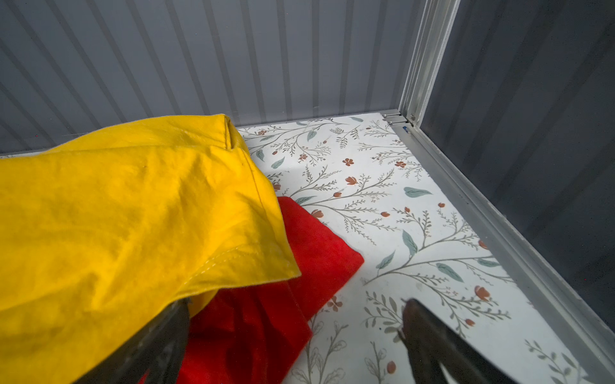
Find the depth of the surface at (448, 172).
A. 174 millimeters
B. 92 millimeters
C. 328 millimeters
C. 328 millimeters
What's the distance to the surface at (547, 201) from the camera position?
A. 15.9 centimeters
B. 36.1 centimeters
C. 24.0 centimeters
C. 24.0 centimeters
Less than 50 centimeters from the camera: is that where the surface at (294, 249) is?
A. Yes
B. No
A. Yes
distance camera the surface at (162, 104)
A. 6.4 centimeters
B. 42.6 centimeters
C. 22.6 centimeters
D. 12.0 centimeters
B. 42.6 centimeters
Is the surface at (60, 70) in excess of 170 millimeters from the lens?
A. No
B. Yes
B. Yes
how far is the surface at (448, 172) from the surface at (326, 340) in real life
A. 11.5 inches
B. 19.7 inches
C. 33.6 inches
A. 11.5 inches
